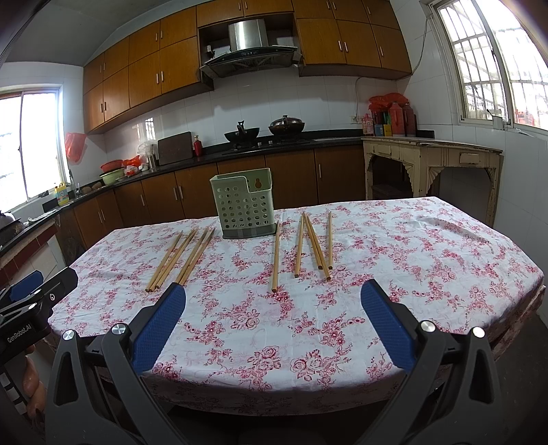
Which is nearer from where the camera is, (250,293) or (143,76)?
(250,293)

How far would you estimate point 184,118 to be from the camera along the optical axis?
1.95 metres

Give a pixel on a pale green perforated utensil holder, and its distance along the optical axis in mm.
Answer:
(245, 209), 463 mm

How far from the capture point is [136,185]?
163.0cm

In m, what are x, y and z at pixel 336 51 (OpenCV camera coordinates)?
(0.555, -1.508, 1.352)

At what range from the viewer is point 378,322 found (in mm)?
86

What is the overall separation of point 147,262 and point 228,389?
367mm

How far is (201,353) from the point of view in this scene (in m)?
0.21

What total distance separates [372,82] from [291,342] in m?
2.50

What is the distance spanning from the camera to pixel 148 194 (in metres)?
1.66

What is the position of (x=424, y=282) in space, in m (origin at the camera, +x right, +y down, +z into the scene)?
(0.237, 0.094, 0.260)

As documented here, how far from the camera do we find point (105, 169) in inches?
70.78

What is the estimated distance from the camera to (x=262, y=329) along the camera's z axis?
0.24 metres

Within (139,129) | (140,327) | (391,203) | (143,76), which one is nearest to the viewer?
(140,327)

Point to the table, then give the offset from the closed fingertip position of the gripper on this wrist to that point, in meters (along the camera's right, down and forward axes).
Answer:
[445, 257], offset (0.320, 0.028, 0.164)

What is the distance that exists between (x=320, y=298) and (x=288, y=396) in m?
0.15

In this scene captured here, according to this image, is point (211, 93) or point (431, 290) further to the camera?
point (211, 93)

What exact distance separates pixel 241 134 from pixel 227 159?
0.27 metres

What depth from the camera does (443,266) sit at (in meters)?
0.27
